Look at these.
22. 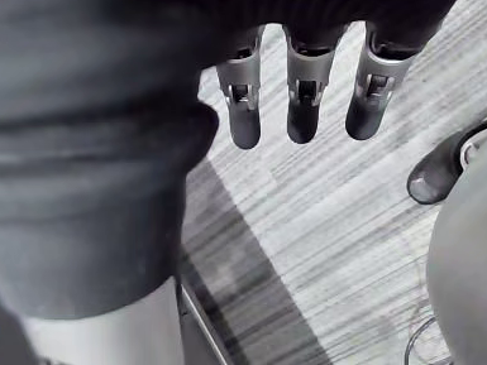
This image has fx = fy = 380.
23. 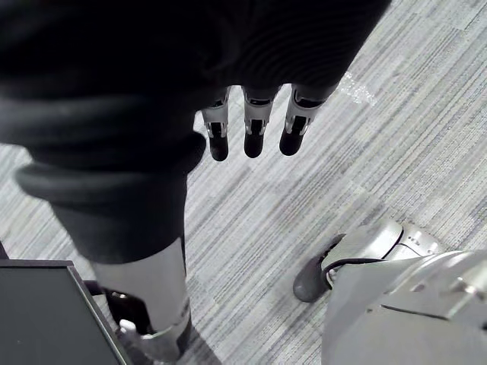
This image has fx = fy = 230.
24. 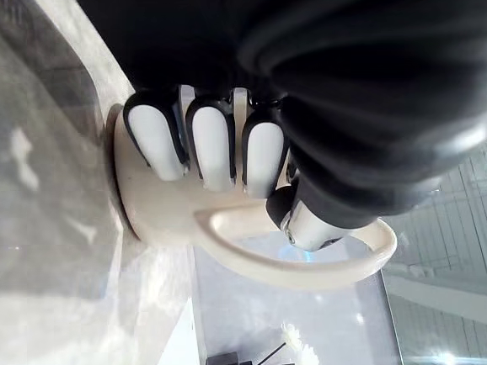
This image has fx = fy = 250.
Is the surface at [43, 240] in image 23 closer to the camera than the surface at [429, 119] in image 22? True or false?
false
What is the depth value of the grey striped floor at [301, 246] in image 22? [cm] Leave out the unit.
63.2
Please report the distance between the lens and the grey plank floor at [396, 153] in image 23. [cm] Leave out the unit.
53.0
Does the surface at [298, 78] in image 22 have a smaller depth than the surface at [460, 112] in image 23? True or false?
true
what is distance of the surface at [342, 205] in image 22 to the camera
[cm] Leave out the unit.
59.3
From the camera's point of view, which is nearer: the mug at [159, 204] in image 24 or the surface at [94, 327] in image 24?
surface at [94, 327] in image 24
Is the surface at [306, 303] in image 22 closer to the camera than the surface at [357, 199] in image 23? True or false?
false
